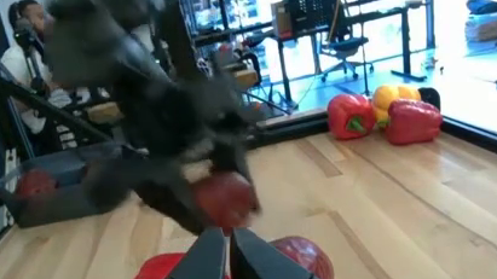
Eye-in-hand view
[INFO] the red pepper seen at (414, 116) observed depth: 59 cm
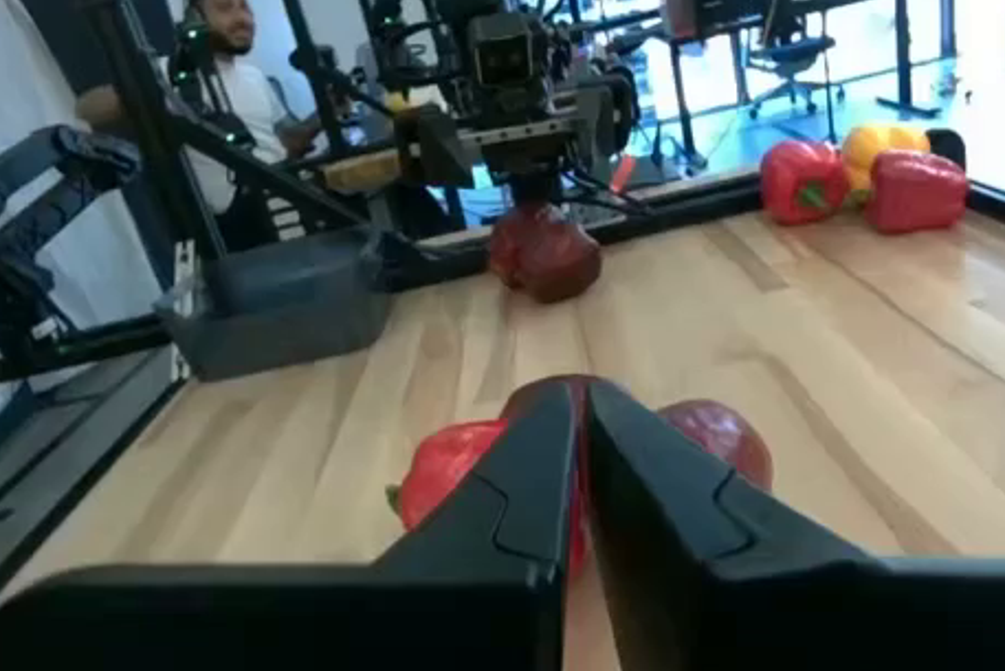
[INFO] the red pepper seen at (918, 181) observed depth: 59 cm
